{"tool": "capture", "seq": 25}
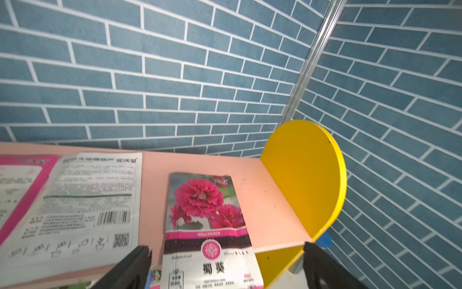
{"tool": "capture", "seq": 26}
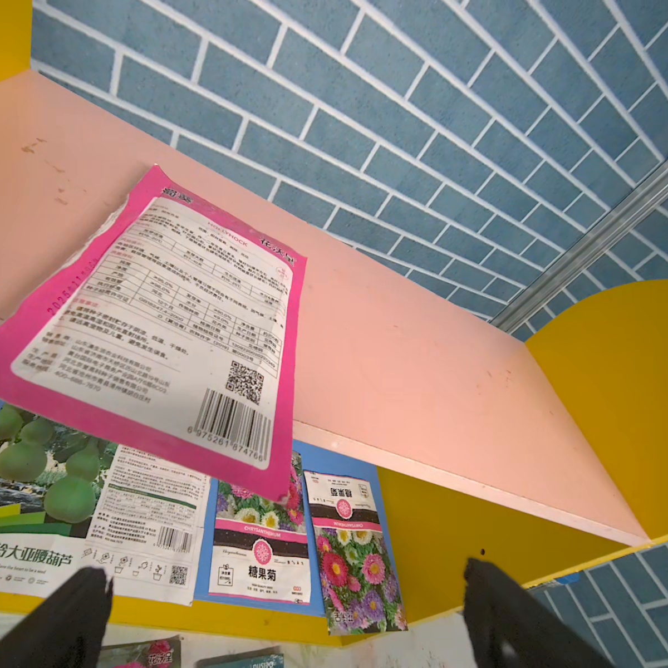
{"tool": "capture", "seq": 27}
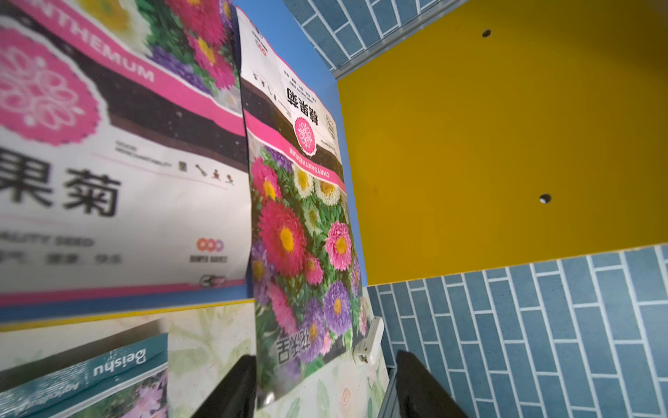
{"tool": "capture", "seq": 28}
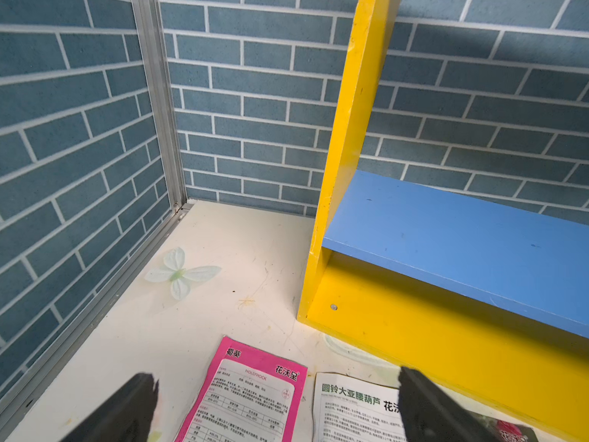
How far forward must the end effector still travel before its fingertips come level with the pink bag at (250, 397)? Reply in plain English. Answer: Along where the gripper points, the separation between its tips and the pink bag at (250, 397) is 111 mm.
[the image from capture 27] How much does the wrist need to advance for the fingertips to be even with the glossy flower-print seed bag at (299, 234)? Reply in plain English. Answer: The forward distance from the fingertips along the approach axis to the glossy flower-print seed bag at (299, 234) is 48 mm.
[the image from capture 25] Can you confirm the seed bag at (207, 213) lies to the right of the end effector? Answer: no
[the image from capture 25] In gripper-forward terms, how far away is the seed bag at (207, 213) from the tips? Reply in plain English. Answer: Along the gripper's pointing direction, the seed bag at (207, 213) lies ahead of the fingertips by 119 mm.
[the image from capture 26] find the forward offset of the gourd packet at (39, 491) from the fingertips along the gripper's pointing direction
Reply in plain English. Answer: Ignoring sideways offset, the gourd packet at (39, 491) is ahead of the fingertips along the gripper's pointing direction by 185 mm.
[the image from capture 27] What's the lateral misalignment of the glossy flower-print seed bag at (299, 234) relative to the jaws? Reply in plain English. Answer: The side-to-side move that centers the gripper on the glossy flower-print seed bag at (299, 234) is 15 mm to the left.
